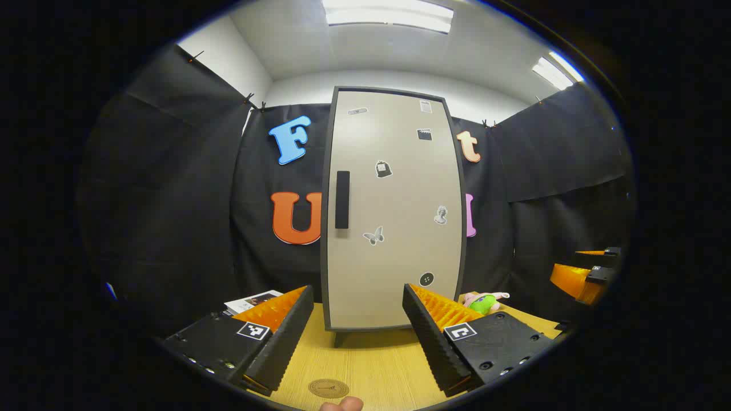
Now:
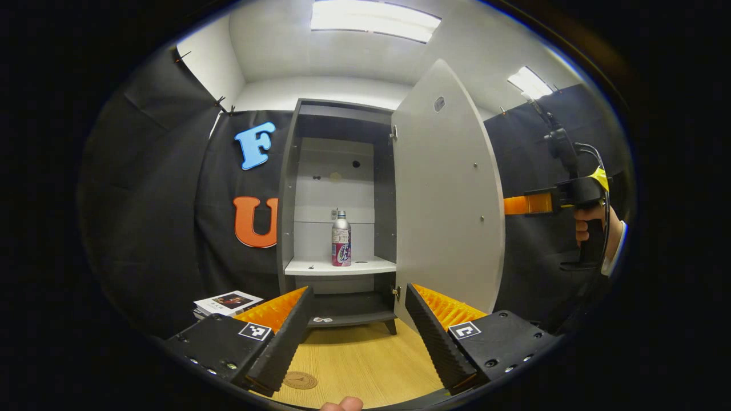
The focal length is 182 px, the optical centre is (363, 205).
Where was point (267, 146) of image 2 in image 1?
[304, 140]
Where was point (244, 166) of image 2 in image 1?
[281, 161]
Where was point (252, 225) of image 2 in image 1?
[291, 221]
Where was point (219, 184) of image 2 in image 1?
[255, 180]
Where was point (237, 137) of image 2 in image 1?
[272, 132]
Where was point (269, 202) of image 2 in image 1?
[309, 197]
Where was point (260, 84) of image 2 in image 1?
[289, 80]
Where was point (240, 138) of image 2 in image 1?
[274, 133]
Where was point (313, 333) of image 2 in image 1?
[349, 337]
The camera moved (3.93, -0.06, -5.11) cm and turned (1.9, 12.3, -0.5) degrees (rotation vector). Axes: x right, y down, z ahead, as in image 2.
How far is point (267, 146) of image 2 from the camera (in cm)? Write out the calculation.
Match in image 1: (304, 140)
Lens distortion: too large to triangulate
Depth ≈ 94.3 cm
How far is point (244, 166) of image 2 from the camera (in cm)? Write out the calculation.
Match in image 1: (281, 161)
Lens distortion: too large to triangulate
Depth ≈ 87.3 cm
